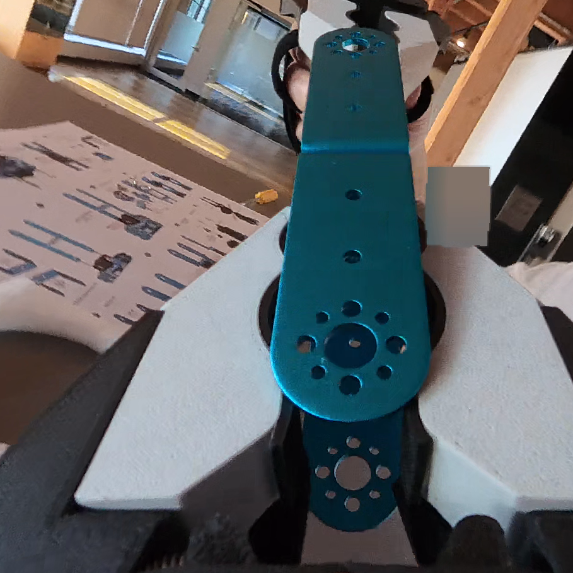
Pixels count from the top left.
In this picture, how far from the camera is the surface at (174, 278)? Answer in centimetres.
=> 42.3 cm
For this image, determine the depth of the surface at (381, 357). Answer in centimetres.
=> 7.7 cm
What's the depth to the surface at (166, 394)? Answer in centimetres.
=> 8.3 cm
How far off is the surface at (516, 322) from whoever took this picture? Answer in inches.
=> 3.4 in
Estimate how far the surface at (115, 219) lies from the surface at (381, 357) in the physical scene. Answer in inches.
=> 16.3 in
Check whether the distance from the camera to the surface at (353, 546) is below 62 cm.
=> yep
